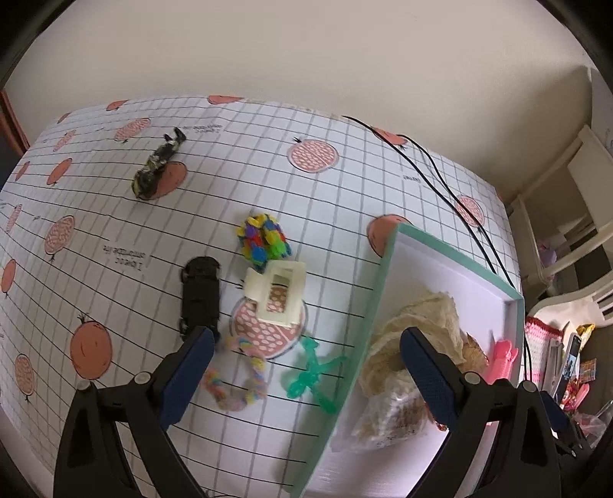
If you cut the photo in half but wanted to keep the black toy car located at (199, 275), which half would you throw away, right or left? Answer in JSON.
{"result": "right"}
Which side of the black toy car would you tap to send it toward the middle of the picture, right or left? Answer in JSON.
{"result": "left"}
